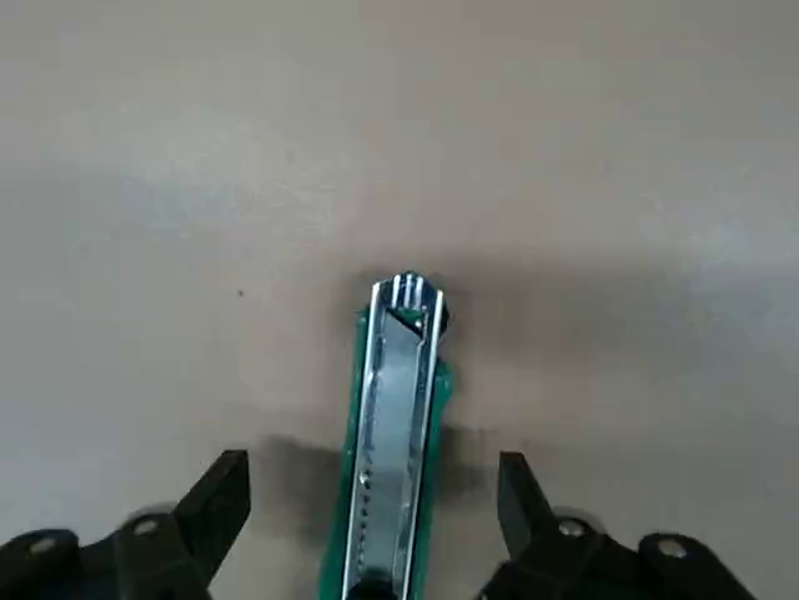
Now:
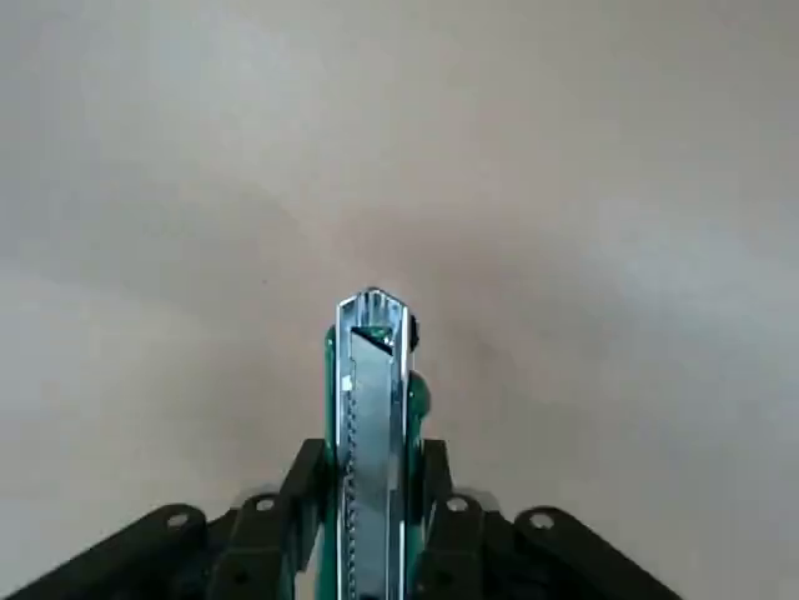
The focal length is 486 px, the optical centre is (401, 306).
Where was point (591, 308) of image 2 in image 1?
out of view
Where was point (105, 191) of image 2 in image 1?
[20, 271]
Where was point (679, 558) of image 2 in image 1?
out of view
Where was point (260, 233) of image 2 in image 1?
[264, 258]
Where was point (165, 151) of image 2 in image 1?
[89, 179]
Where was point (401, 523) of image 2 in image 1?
moved
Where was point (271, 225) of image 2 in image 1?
[278, 239]
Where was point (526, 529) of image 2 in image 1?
on the gripper
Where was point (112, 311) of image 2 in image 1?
[77, 457]
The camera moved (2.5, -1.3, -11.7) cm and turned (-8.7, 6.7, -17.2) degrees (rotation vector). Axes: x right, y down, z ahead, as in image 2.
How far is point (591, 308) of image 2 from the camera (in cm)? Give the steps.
Same point in image 1: out of view, so can't triangulate
Depth ≈ 27.1 cm
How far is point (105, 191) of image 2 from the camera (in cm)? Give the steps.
Same point in image 1: (20, 271)
Lens distortion: small
Corrected for the turn = (20, 271) rotated by (8.7, -6.7, 17.2) degrees = (-56, 49)
Shift in x = -56 − 105 = -161 px
Pixels from centre = -56 − 401 = -457 px
Depth = (focal length × move right − pixels from centre × move ahead) / shift = (486 × 2.5 − (-457) × (-11.7)) / (-161) = (1215 − 5346.9) / (-161) = -4131.9 / (-161) = 25.7 cm
